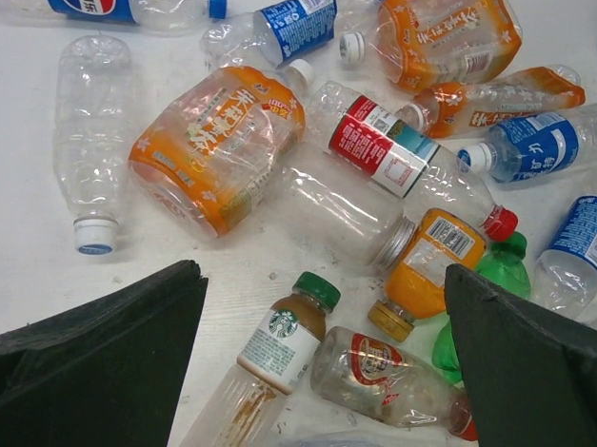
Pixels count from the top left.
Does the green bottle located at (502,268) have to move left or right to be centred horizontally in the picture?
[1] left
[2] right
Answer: 1
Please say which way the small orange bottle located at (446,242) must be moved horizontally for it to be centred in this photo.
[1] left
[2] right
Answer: 1
